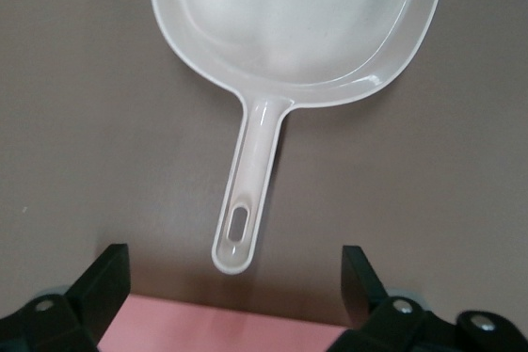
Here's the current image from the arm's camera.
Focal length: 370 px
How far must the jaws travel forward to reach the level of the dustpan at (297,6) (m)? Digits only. 0.168
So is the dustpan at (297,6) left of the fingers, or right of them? right
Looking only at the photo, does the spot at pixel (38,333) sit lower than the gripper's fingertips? yes
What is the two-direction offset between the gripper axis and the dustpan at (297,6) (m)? right: 0.045; up: 0.156
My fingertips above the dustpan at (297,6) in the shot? no
